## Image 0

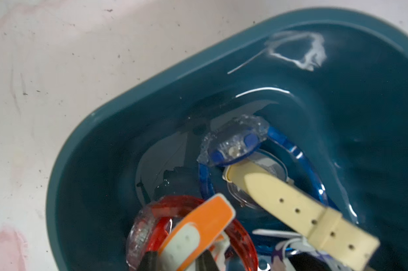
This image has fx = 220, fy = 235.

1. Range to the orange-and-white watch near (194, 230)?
About 87 mm.
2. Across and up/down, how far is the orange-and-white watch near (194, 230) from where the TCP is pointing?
Right by 7 mm, up by 19 mm.
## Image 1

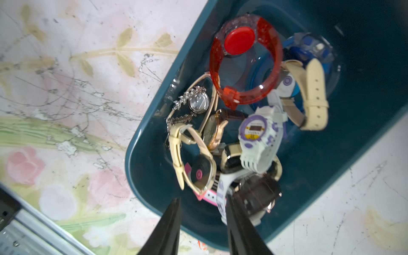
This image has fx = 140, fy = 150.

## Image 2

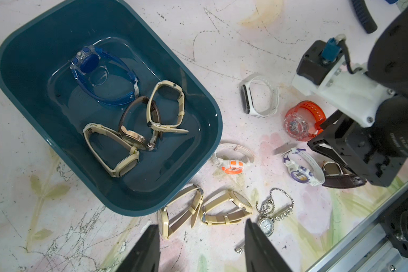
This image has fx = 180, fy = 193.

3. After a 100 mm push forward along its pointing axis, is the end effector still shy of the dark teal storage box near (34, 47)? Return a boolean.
True
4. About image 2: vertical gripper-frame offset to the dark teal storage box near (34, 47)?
Up by 77 mm.
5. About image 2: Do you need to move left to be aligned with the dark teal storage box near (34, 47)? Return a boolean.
True
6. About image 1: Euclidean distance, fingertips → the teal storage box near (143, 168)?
About 84 mm.
